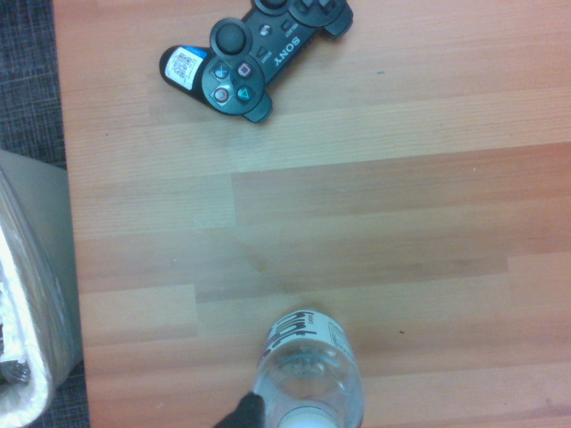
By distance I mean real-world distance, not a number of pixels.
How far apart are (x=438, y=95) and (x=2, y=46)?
765 mm

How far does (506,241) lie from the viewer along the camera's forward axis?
0.430m

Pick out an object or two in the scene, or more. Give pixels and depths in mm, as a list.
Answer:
- bottle (308, 375): 286 mm

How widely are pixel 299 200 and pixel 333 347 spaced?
0.147m

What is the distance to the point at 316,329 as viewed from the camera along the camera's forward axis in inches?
13.54

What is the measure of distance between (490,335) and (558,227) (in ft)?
0.329

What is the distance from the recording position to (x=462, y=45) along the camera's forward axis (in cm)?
43.4

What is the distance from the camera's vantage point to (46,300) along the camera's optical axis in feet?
1.779

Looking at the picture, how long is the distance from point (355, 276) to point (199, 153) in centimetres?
15.9

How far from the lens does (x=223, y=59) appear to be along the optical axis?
1.293 ft

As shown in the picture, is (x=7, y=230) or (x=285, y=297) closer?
(x=285, y=297)

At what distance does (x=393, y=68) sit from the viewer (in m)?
0.434

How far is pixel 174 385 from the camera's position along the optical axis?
431 mm

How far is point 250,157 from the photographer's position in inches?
17.07

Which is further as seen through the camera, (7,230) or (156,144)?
(7,230)

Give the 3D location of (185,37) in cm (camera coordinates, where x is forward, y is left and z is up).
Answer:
(43.6, 8.1, 13.7)

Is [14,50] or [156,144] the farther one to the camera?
[14,50]

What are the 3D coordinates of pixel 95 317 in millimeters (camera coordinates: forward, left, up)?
(433, 152, -87)
